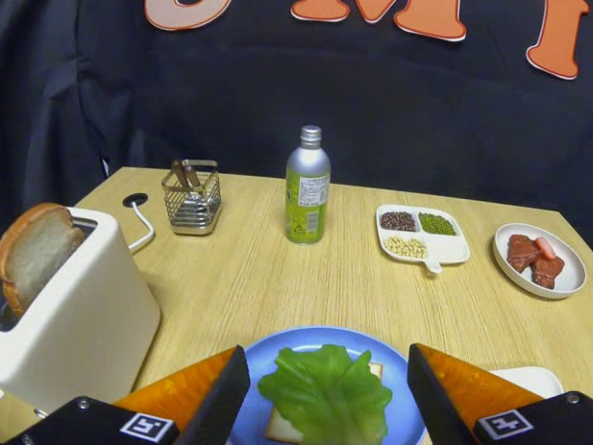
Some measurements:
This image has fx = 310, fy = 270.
I need to know which of the bread slice at (x=283, y=428) and the divided dish at (x=423, y=234) is farther from the camera. Use a full sentence.
Of the bread slice at (x=283, y=428) and the divided dish at (x=423, y=234), the one sitting further away is the divided dish.
I'm trying to figure out how much farther back the lettuce leaf at (x=327, y=405) is than the white toaster at (x=73, y=326). Any idea? Use a full sentence.
Subtracting the depth of the white toaster at (x=73, y=326) from that of the lettuce leaf at (x=327, y=405) gives 5.1 cm.
Please report the distance between the lens and the upright bottle at (x=308, y=187). Use a full sentence.
The camera is separated from the upright bottle at (x=308, y=187) by 43.5 cm.
